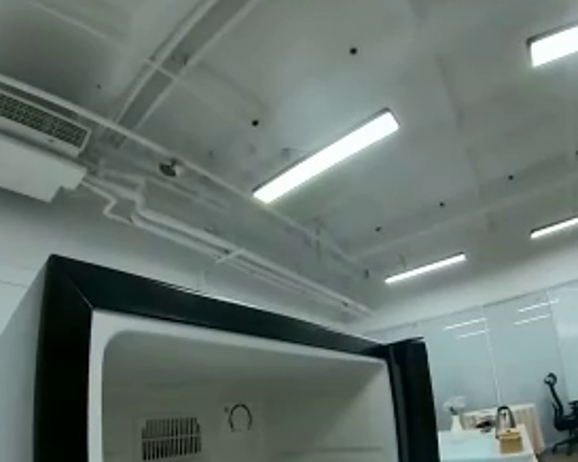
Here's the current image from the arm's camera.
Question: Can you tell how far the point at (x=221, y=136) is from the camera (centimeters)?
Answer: 290.5 cm

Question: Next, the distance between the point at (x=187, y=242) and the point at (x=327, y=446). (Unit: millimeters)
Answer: 2596 mm

